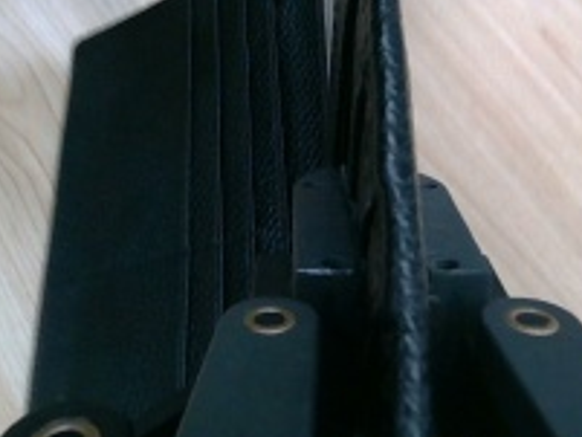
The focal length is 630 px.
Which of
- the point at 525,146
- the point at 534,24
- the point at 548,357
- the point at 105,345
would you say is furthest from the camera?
the point at 534,24

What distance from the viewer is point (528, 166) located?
0.258 metres

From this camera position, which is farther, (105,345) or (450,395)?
(105,345)

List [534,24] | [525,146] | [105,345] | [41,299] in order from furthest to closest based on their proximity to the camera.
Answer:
[534,24] > [525,146] > [41,299] > [105,345]

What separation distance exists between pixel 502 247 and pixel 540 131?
0.062 meters

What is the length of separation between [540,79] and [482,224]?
85 mm

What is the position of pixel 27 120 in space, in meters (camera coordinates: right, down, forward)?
(-0.092, -0.035, 0.222)

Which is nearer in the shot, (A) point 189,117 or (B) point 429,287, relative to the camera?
(B) point 429,287

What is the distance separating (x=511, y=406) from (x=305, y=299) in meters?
0.026

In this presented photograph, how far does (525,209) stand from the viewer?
0.818 ft

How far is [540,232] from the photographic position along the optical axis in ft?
0.808

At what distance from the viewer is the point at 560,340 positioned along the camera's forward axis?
0.221ft

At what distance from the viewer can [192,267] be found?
0.165m

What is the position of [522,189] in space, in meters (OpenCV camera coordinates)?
(0.095, -0.012, 0.253)

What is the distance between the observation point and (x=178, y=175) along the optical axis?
0.178 metres

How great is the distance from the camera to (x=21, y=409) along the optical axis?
0.610ft

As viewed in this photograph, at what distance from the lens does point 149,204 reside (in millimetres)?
180

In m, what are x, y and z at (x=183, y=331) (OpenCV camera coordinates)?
(-0.026, 0.028, 0.159)

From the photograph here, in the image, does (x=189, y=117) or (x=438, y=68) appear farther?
(x=438, y=68)

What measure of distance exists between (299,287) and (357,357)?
0.011 metres

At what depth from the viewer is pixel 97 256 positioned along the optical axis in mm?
187

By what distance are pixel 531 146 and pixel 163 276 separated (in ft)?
0.562

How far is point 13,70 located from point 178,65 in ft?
0.248
